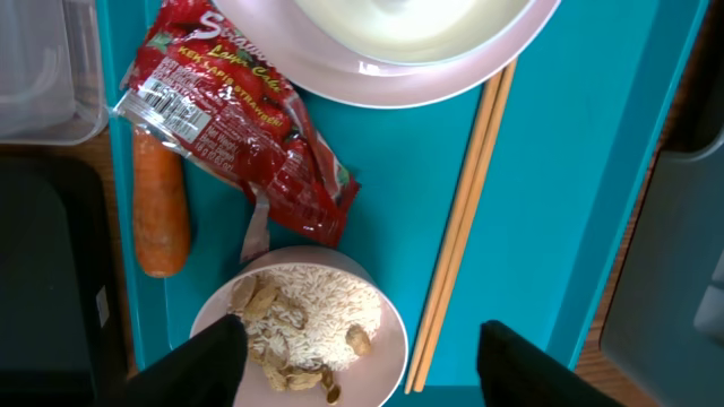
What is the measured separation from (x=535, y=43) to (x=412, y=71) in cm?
7.2

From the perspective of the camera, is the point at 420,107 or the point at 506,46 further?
the point at 420,107

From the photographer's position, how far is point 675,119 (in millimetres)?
222

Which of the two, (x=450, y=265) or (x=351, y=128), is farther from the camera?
(x=450, y=265)

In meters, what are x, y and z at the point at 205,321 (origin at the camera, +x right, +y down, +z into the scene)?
(-0.084, 0.063, 0.196)

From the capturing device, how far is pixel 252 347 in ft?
0.76

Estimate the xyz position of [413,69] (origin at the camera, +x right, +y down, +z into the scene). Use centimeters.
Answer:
(2.6, -7.1, 19.3)

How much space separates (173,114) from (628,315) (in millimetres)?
313

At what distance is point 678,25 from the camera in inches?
7.69

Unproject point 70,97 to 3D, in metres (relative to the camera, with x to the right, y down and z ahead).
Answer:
(-0.150, -0.055, 0.187)

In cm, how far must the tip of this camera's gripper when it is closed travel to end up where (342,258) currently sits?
11.9

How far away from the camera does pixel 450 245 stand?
9.13 inches

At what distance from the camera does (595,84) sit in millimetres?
211

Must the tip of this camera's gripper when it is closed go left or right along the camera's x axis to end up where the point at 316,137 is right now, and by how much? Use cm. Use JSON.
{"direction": "left", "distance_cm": 2.3}

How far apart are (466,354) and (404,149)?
0.530 feet

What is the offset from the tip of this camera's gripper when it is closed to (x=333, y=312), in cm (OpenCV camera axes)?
(-1.7, 3.2, 12.8)

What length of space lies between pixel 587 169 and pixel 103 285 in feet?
0.99

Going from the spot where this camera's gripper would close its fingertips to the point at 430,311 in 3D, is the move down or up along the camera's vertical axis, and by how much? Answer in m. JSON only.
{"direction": "down", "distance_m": 0.038}

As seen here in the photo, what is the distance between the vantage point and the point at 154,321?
0.23m

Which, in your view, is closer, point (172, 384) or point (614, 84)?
point (172, 384)

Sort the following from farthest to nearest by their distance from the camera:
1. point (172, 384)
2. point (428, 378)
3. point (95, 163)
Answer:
point (428, 378), point (95, 163), point (172, 384)

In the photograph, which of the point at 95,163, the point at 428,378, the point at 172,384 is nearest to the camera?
the point at 172,384

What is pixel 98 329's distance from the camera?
209 millimetres

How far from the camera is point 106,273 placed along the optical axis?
8.56 inches

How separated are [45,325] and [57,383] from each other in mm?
49

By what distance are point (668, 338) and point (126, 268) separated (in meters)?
0.33

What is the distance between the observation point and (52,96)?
186 mm
